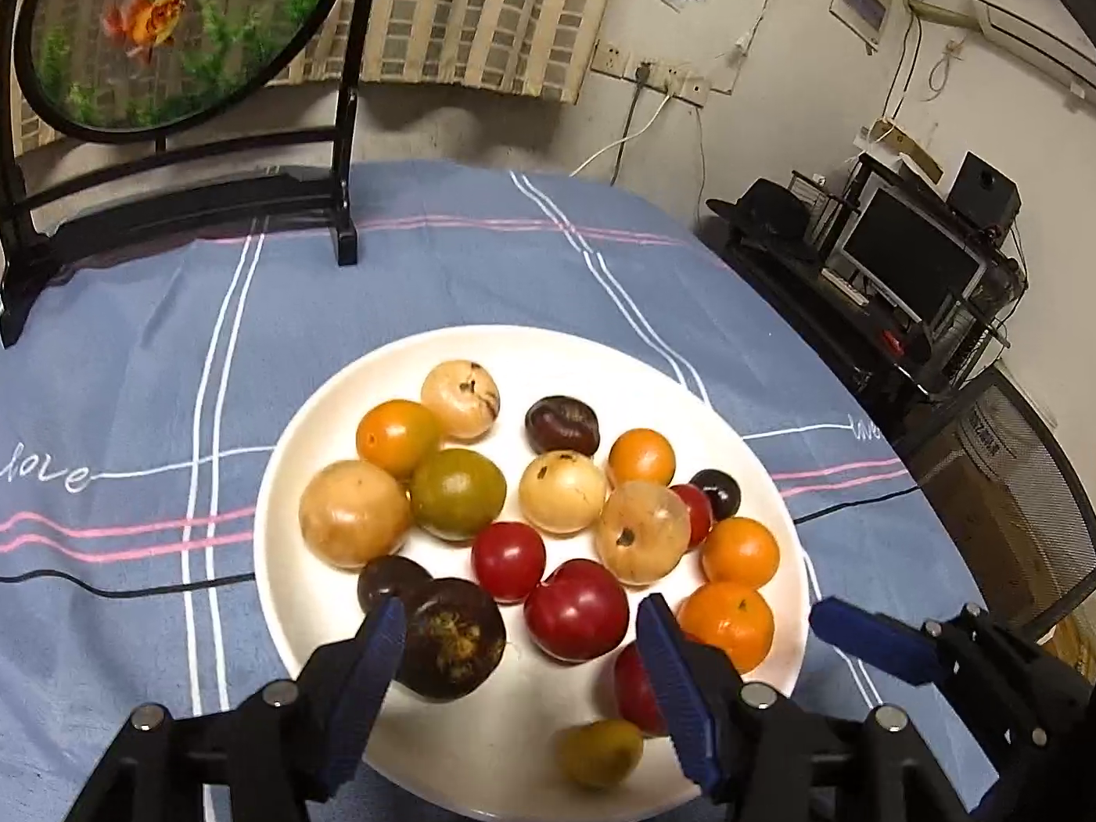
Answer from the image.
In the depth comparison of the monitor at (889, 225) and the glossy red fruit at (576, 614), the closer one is the glossy red fruit.
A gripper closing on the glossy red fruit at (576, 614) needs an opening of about 37 millimetres.
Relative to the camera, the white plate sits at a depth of 151 millimetres.
